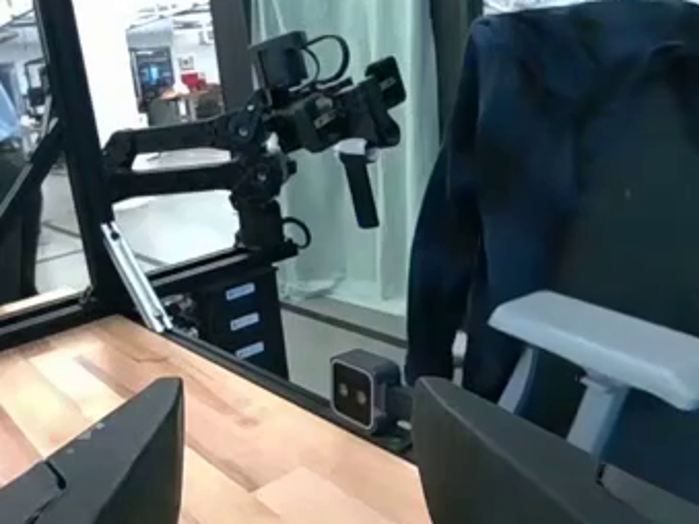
Between the spot at [145, 456] and the spot at [347, 265], the lens is nearest to the spot at [145, 456].
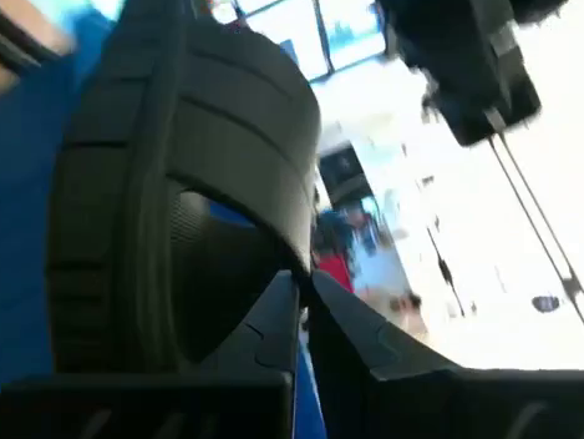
Between the spot at [487, 336] and the spot at [402, 46], the lens is nearest to the spot at [402, 46].
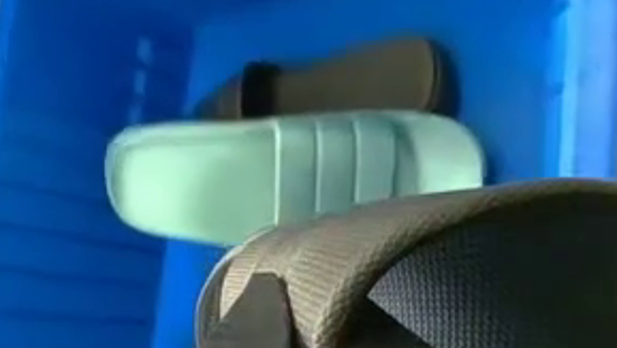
Between the spot at [530, 344] and the spot at [479, 101], the lens is nearest to the spot at [530, 344].
